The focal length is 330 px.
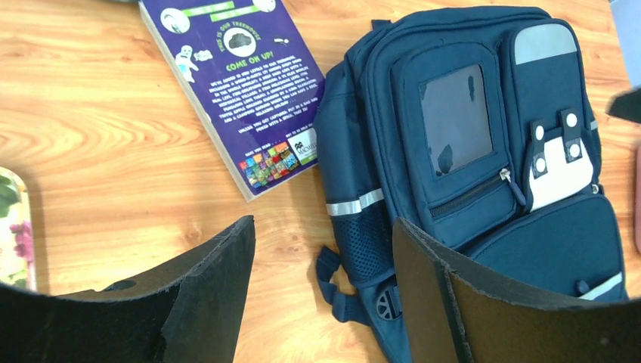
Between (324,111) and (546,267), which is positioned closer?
(324,111)

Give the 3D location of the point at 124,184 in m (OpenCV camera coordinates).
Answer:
(-0.168, 0.000, 0.269)

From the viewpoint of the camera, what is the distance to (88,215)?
0.255 meters

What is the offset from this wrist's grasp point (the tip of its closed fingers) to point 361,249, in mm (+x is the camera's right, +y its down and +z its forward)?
(31, 38, 127)

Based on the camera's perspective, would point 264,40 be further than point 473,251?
Yes

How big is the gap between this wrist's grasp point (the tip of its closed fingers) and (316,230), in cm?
17.7

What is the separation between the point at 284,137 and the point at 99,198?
0.161 meters

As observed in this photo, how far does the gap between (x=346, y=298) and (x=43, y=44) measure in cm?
33.1

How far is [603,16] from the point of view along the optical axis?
2.051 ft

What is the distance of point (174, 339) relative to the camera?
0.068 metres

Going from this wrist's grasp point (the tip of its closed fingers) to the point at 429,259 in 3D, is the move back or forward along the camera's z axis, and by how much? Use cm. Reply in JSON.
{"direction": "back", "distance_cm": 5.3}

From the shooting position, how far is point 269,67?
314 millimetres

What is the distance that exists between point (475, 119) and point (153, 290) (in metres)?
0.292

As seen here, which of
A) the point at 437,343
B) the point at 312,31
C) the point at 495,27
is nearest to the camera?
the point at 437,343

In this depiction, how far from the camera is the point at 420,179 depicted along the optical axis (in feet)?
0.861

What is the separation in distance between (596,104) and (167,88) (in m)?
0.670

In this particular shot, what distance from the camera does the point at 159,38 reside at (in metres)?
0.277

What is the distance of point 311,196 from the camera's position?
329mm

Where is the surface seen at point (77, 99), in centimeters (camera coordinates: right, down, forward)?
(-20.6, -7.1, 26.7)

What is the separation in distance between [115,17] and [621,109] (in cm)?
40.1

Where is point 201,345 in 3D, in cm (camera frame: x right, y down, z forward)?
(-3.2, 4.1, 8.3)

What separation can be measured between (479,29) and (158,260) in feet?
1.152

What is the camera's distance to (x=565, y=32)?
13.33 inches

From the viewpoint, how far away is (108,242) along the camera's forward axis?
25.7cm

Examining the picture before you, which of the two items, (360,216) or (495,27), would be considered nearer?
(360,216)

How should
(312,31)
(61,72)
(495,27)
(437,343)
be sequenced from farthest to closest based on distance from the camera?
(312,31) → (495,27) → (61,72) → (437,343)

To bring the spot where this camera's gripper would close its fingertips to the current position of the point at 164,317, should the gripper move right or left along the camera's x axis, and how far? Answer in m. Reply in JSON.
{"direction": "left", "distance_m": 0.030}
